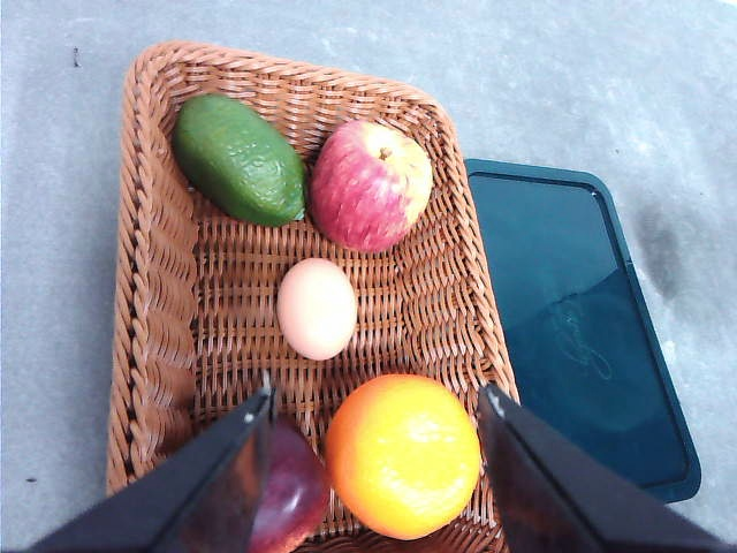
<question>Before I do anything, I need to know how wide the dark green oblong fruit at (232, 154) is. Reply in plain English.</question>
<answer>I'd put it at 5.4 centimeters.</answer>
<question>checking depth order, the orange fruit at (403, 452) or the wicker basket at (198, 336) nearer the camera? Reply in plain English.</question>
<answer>The orange fruit, by the look of it.</answer>
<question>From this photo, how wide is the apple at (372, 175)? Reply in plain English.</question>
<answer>Probably around 6.7 centimeters.</answer>
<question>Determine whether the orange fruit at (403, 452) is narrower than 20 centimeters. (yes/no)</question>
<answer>yes</answer>
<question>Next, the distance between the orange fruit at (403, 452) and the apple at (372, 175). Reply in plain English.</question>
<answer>Just about 14.4 centimeters.</answer>
